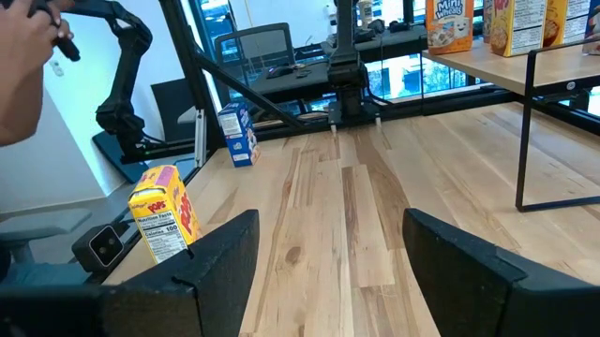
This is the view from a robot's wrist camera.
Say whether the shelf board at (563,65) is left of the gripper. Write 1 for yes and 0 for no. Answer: 0
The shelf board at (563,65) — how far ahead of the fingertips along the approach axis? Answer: ~26.5 cm
